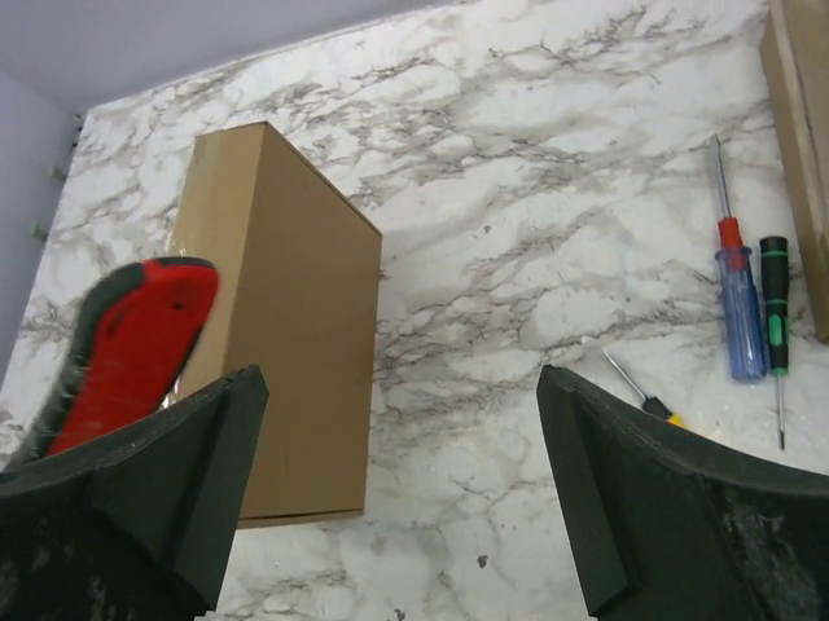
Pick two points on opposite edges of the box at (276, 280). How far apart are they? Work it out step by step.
Real span ≈ 26.2 cm
Opposite edges: (276, 131), (276, 523)
Span in pixels = 523 − 131 = 392 px
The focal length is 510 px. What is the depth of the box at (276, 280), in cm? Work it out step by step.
Depth = focal length × real span / span in pixels = 510 × 26.2 / 392 = 34.1 cm
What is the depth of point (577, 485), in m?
0.115
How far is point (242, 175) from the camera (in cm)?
33.3
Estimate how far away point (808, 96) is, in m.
0.333
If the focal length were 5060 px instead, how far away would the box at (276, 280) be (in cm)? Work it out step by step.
Depth = focal length × real span / span in pixels = 5060 × 26.2 / 392 = 338.2 cm
